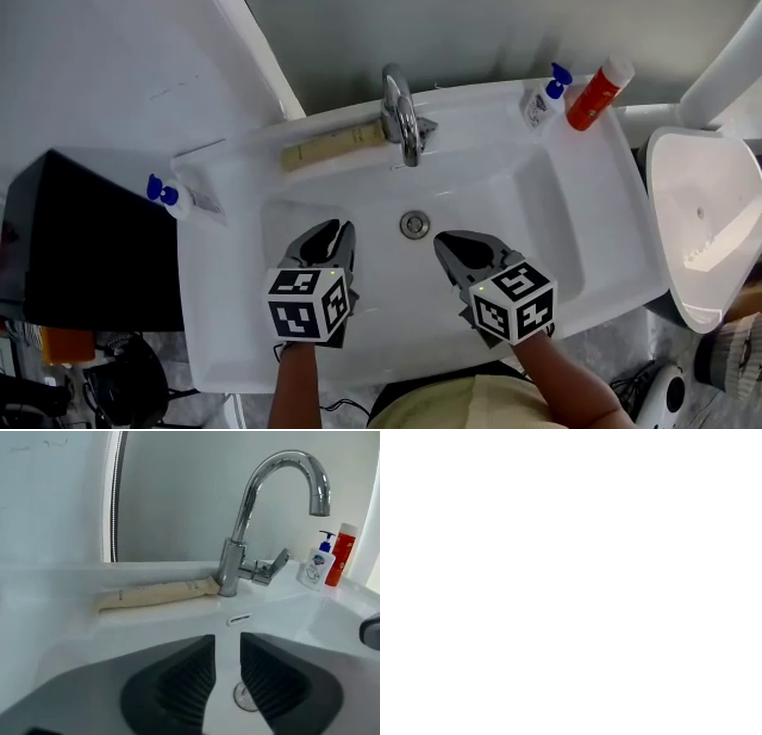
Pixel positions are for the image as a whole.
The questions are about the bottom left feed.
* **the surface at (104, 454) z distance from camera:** 254 millimeters.
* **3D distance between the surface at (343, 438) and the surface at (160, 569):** 1009 millimeters.
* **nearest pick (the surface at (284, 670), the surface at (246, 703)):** The surface at (284, 670).
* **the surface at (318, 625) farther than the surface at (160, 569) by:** 59 millimeters.
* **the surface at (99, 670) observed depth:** 74 millimeters.
